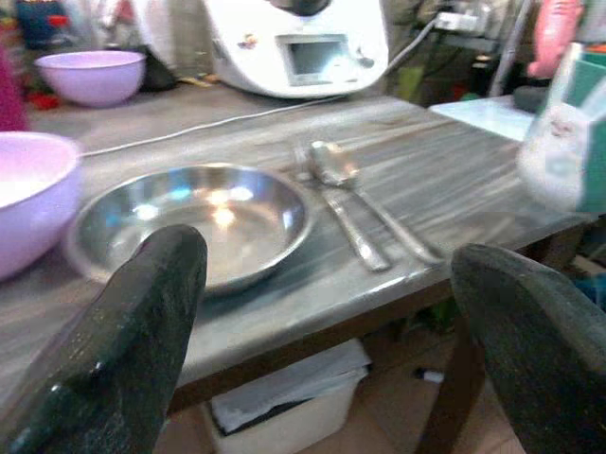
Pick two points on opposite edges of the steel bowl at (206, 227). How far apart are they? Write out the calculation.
Physical size ~ 15.2 cm
Edge pixels: (79, 214), (305, 238)
Size in the image = sqrt((305 - 79)**2 + (238 - 214)**2) = 227 px
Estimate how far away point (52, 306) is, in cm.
22.9
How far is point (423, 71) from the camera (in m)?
0.88
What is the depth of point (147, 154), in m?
0.43
